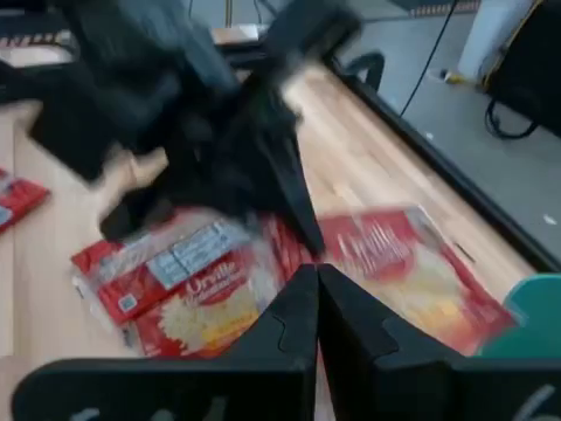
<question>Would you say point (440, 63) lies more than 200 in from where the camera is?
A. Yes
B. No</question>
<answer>B. No</answer>
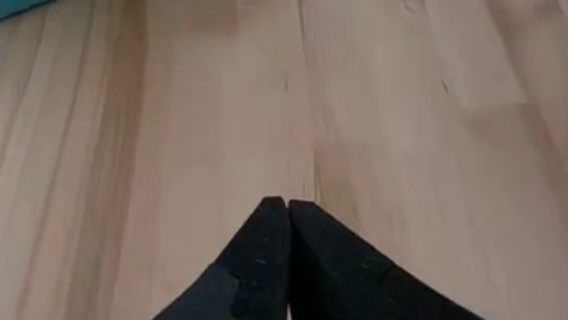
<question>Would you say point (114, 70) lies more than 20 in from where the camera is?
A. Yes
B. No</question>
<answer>B. No</answer>
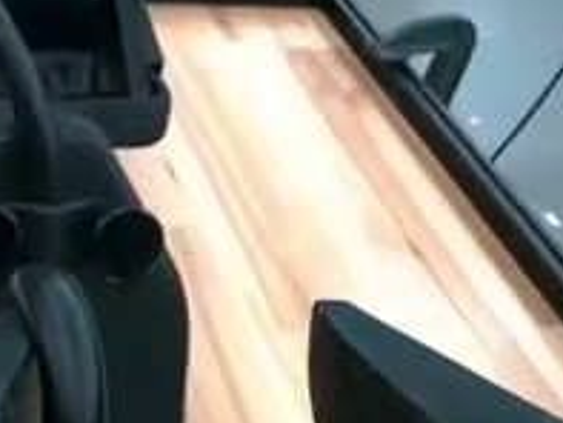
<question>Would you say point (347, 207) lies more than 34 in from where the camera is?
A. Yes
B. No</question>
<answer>B. No</answer>
